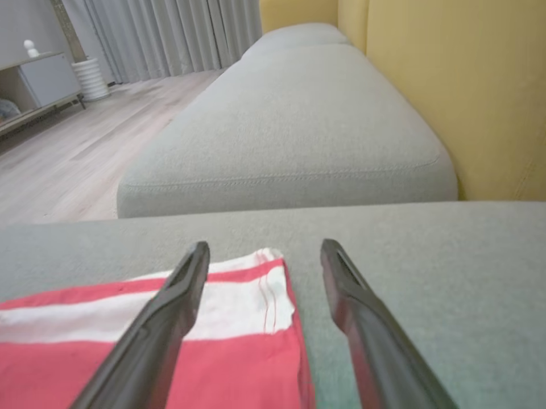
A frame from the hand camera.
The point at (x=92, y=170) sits 139.3 centimetres from the camera.
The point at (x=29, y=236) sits 28.7 centimetres from the camera.
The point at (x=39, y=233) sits 29.1 centimetres from the camera.
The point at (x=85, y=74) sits 267.4 centimetres from the camera.
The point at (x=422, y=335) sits 15.2 centimetres from the camera.
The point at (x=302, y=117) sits 51.3 centimetres from the camera.
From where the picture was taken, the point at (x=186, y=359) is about 15.1 centimetres away.
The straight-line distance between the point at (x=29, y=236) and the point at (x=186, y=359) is 26.1 centimetres.
